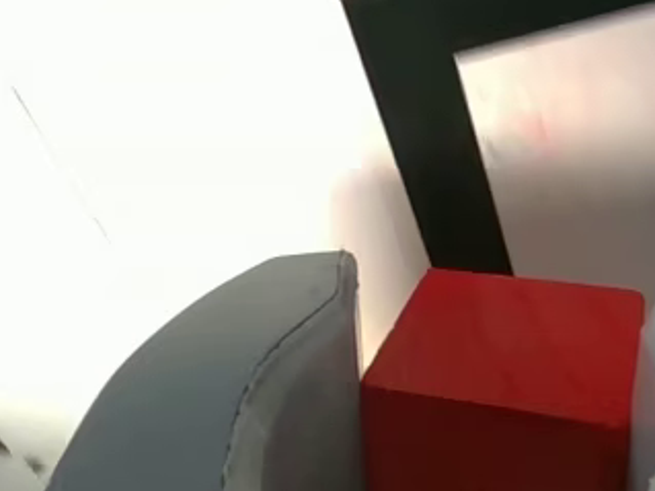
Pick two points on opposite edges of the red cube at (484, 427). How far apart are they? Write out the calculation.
Actual size ≈ 3.7 cm
Edges: (363, 415), (628, 442)
Size in pixels = √((628 - 363)² + (442 - 415)²) = 266 px
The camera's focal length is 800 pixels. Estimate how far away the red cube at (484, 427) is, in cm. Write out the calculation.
Distance from the camera = focal length · actual size / size in pixels = 800 · 3.7 / 266 = 11.1 cm
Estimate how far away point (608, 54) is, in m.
0.15
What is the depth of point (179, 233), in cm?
19.5
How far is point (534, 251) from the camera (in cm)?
17.8
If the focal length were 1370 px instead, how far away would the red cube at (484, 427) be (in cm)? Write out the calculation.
Distance from the camera = focal length · actual size / size in pixels = 1370 · 3.7 / 266 = 19.1 cm
